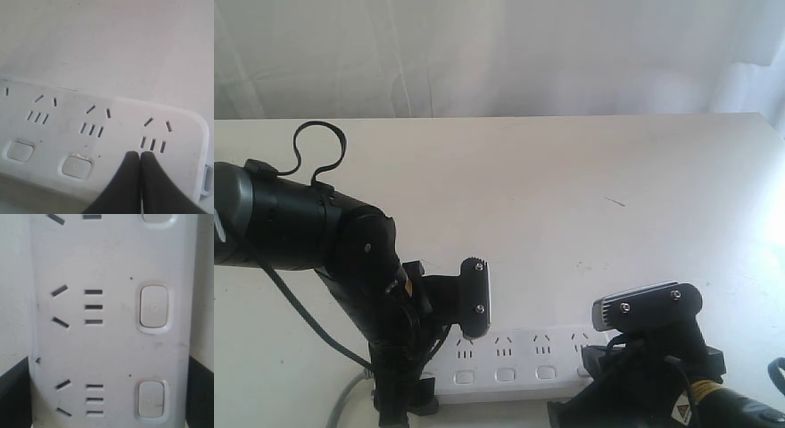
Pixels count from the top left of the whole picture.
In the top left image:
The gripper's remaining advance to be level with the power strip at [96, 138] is 1.0 inches.
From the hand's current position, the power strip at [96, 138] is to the left.
